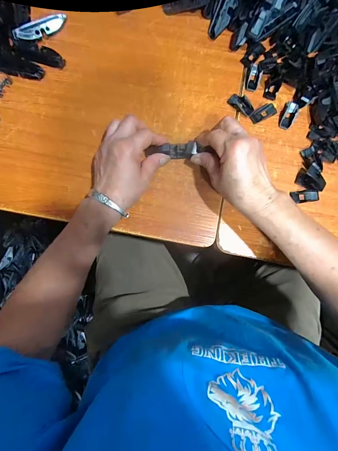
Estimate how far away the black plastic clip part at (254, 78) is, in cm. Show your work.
Opposite edges: (256, 63), (250, 91)
Physical size ≈ 4.4 cm
Size in the image = sqrt((256 - 250)^2 + (91 - 63)^2) = 29 px
Focal length ≈ 240 px
Depth = focal length * physical size / size in the image = 240 * 4.4 / 29 = 36.4 cm
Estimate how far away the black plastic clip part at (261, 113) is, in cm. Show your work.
Opposite edges: (250, 119), (274, 106)
Physical size ≈ 4.2 cm
Size in the image = sqrt((274 - 250)^2 + (119 - 106)^2) = 27 px
Depth = focal length * physical size / size in the image = 240 * 4.2 / 27 = 37.3 cm
